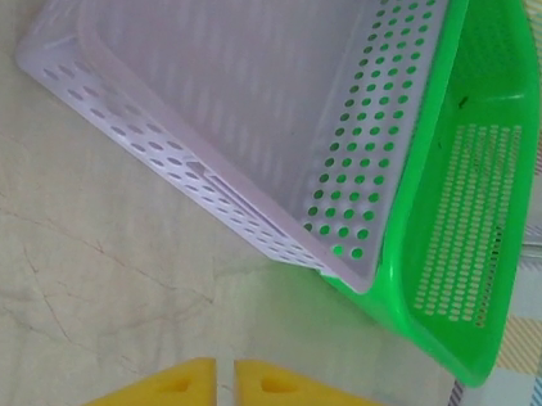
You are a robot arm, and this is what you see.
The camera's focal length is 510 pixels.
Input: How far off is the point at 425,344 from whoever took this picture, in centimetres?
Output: 39.2 centimetres.
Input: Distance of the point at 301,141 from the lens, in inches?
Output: 16.2 inches.
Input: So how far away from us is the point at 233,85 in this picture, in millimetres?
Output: 348 millimetres.
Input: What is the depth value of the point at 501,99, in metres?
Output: 0.621 metres.
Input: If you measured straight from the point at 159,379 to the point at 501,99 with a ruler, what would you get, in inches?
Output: 24.9 inches.
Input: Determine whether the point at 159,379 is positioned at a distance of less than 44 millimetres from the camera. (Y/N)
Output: N.
